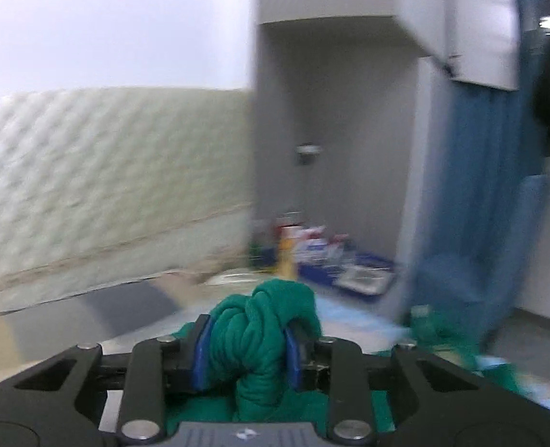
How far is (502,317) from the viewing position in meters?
1.427

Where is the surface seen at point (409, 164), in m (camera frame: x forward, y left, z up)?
(1.370, -0.538, 0.239)

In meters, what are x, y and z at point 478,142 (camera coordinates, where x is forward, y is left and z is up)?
(1.824, -1.177, 0.477)

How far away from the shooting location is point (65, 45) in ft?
2.061

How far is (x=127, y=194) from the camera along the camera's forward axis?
823mm

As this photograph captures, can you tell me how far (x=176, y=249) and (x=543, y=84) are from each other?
178.9 cm

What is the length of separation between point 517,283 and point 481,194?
25.70 inches

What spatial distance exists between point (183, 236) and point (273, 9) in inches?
30.77

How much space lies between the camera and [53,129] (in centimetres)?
62.7

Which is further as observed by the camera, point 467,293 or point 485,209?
point 485,209

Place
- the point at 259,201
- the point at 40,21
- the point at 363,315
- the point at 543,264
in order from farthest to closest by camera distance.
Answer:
1. the point at 543,264
2. the point at 259,201
3. the point at 363,315
4. the point at 40,21

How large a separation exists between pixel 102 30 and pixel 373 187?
1.157 m

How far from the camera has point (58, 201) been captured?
67.4 centimetres

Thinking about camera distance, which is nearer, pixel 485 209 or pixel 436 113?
pixel 436 113

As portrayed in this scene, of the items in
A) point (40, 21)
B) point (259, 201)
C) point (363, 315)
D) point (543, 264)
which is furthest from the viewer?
point (543, 264)

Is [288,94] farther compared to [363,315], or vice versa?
[288,94]

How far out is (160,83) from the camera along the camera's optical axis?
878 mm

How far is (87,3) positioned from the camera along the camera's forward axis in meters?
0.637

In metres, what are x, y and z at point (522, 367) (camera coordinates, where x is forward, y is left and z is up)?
(1.490, -1.347, -0.740)

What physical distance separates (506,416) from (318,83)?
153.1 cm

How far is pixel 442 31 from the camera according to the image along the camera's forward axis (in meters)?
1.340

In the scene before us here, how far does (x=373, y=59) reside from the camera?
1.310 m

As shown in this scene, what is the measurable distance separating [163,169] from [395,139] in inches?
36.24
